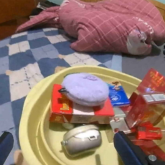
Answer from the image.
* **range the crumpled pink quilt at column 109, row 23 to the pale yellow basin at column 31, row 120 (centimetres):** 46.4
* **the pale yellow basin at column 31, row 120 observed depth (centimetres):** 20.7
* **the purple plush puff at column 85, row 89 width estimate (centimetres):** 8.1
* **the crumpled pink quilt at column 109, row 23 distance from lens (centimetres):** 42.0
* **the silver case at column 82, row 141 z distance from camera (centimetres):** 16.9
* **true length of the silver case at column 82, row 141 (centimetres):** 6.0
